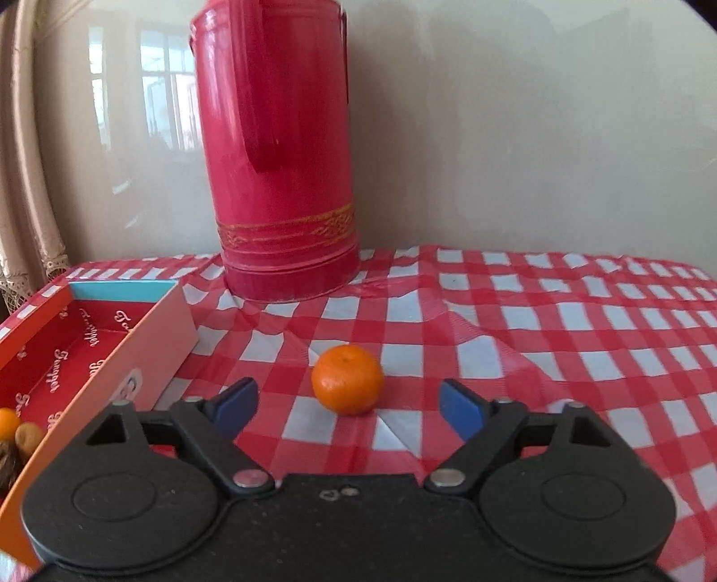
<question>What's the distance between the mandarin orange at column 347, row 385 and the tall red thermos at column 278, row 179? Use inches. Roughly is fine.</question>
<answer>about 7 inches</answer>
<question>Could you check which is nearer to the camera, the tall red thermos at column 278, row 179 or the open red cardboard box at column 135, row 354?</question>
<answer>the open red cardboard box</answer>
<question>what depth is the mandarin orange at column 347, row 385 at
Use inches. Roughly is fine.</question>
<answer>about 7 inches</answer>
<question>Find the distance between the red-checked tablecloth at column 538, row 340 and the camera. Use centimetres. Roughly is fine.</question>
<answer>about 23 centimetres</answer>
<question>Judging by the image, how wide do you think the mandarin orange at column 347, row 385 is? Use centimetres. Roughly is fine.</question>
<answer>about 4 centimetres</answer>
